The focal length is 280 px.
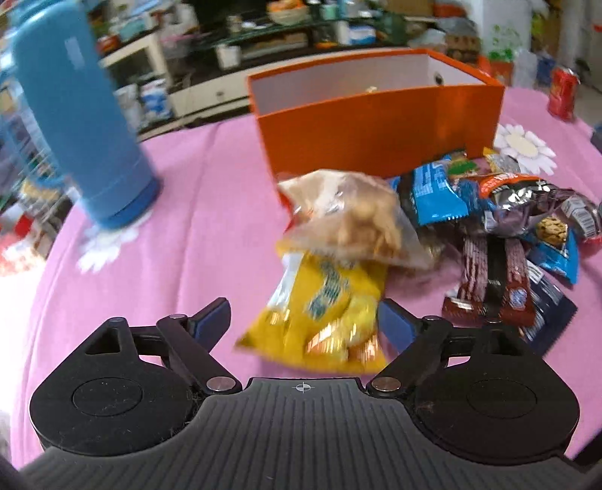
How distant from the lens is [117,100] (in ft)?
0.913

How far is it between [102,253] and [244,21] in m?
1.534

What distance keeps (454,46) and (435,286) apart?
1.746m

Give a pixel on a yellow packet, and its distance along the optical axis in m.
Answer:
[324, 305], 0.156 m

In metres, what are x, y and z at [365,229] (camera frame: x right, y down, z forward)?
(0.037, -0.004, 0.176)

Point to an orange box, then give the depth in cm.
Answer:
[380, 124], 23.9 cm

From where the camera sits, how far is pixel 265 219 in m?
0.281

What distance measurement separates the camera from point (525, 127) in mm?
341

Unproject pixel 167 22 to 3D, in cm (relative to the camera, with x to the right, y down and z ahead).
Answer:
(-84.7, -129.9, 117.6)

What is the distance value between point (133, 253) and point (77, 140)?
0.515ft

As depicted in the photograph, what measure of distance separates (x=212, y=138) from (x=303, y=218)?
1.096 feet

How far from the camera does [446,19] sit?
1.147m

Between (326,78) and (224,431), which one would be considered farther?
(326,78)

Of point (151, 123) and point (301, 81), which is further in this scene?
point (151, 123)

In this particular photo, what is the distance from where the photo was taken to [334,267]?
0.172m

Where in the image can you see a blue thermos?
(75, 112)

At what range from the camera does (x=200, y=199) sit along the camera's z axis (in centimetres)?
32.3

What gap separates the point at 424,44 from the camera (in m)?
1.234

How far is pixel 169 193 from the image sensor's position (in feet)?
1.138

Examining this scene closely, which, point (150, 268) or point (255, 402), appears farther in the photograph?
point (150, 268)
